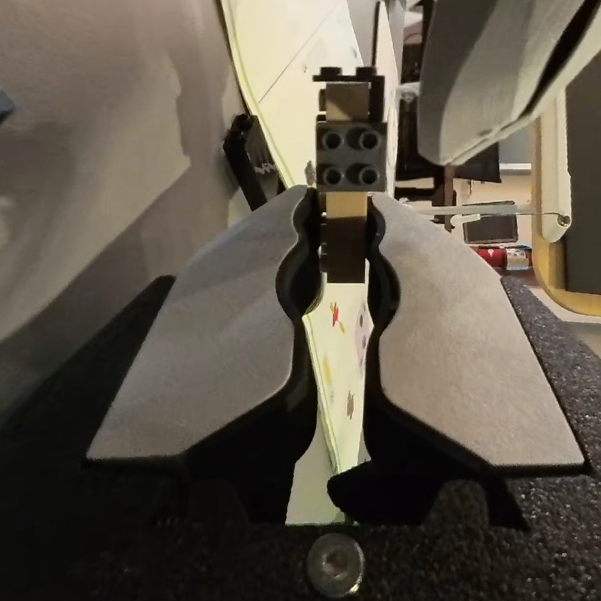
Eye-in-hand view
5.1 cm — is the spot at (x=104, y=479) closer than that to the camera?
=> No
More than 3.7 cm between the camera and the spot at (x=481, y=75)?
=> Yes
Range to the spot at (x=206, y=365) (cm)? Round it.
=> Around 8 cm
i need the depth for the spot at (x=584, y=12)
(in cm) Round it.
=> Around 8 cm
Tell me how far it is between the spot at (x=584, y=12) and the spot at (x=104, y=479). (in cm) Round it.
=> Around 11 cm
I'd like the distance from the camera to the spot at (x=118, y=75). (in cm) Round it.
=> Around 11 cm
